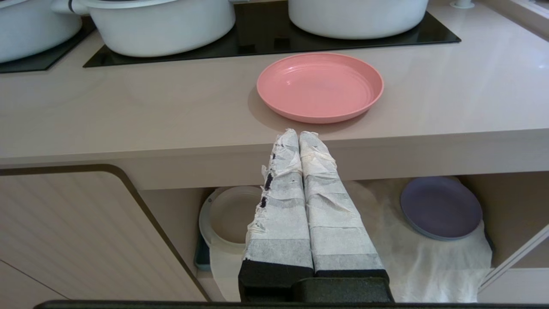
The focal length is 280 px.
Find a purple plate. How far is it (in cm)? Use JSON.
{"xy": [440, 207], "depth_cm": 75.9}
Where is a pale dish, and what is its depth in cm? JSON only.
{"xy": [229, 215], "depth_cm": 80.6}
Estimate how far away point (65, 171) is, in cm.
43.3
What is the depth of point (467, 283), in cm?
74.2
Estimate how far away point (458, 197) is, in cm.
76.3
